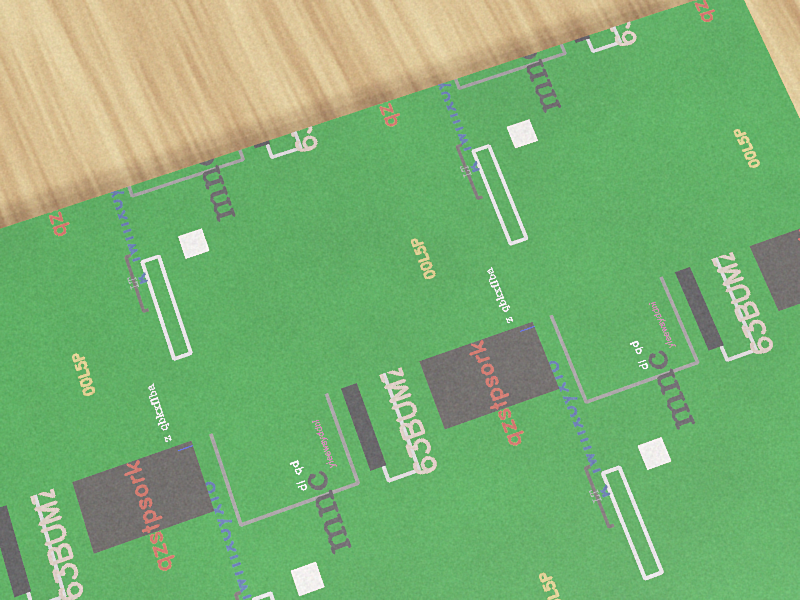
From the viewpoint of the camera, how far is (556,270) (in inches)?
15.36

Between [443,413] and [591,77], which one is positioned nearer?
[443,413]

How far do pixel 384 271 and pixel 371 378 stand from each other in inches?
1.13

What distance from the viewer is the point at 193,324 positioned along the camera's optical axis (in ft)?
1.264

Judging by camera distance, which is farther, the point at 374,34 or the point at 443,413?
the point at 374,34

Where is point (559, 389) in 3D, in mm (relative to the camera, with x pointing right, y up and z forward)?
(40, -23, 381)

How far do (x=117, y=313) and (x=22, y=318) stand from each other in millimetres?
24

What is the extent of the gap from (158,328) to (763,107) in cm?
17.1

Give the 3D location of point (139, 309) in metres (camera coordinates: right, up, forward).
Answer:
(-0.067, -0.002, 0.386)

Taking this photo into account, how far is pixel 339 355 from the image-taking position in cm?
38.3

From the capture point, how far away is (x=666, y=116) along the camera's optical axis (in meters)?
0.403

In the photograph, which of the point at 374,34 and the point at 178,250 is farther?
the point at 374,34

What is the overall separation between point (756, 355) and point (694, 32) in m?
0.091

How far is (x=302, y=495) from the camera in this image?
14.69 inches

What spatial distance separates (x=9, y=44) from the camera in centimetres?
42.2

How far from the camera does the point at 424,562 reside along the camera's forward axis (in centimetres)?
36.9

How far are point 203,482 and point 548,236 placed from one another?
0.357ft

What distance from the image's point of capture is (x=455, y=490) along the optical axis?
37.4 cm

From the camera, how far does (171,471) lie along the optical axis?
0.374 m

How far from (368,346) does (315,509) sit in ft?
0.143

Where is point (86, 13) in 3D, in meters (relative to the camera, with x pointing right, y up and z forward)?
(-0.088, 0.081, 0.425)
